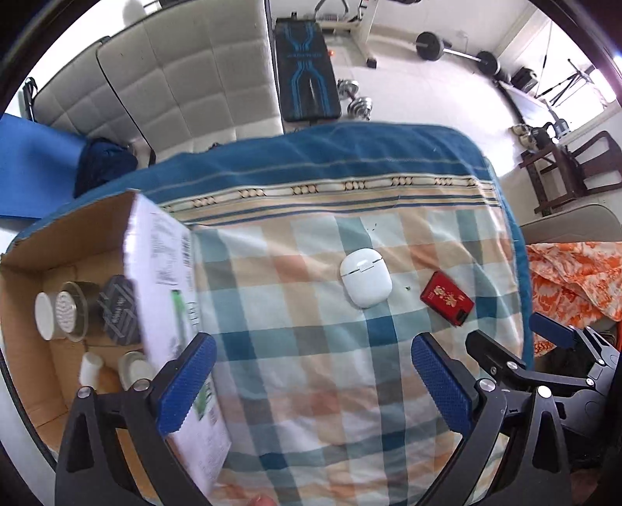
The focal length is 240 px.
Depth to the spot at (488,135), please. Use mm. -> approximately 1177 mm
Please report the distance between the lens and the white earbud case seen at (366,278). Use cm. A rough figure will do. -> approximately 22 cm
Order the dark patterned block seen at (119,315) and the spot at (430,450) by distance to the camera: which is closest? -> the dark patterned block seen at (119,315)
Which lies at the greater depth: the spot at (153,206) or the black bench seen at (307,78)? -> the black bench seen at (307,78)
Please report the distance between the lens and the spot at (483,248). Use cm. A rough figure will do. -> approximately 23 cm
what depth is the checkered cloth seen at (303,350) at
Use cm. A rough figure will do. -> approximately 22 cm
